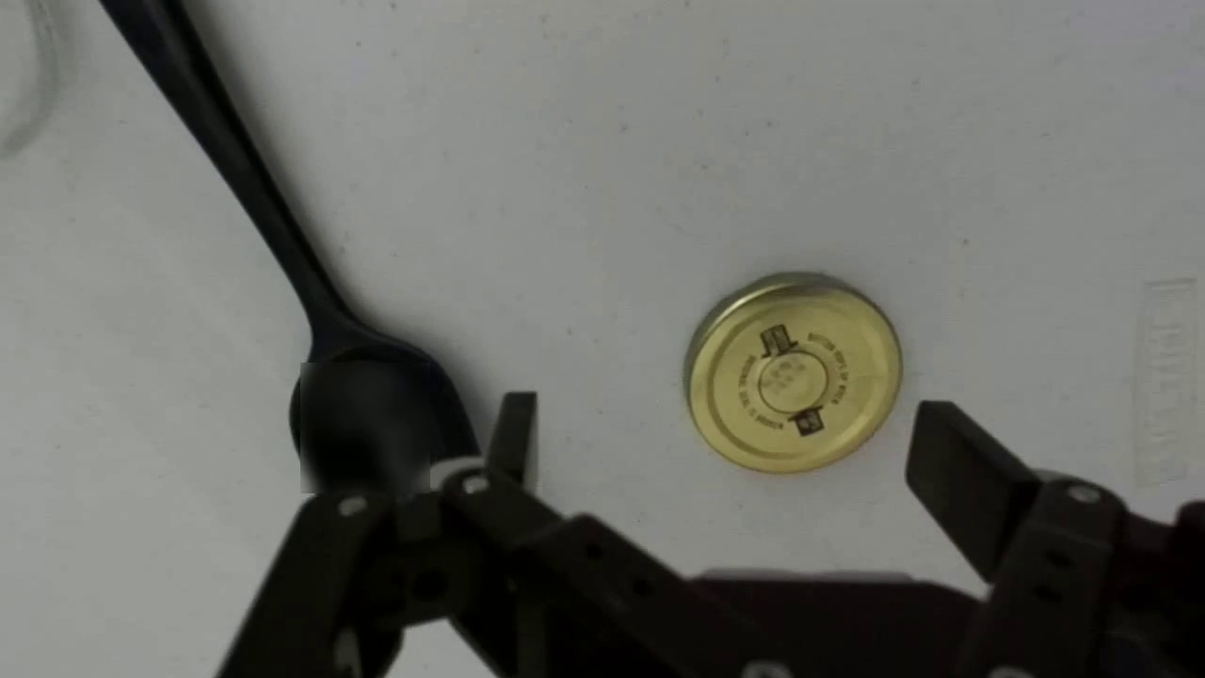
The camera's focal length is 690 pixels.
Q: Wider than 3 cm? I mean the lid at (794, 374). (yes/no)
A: Yes.
